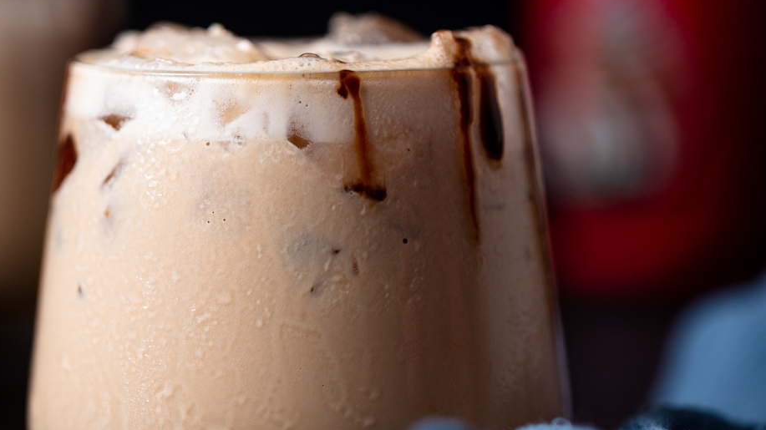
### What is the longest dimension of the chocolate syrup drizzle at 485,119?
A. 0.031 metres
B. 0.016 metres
A

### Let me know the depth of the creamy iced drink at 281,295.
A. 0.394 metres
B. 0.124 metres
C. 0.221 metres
A

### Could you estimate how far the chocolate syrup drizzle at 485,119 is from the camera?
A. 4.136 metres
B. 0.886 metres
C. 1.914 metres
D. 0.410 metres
D

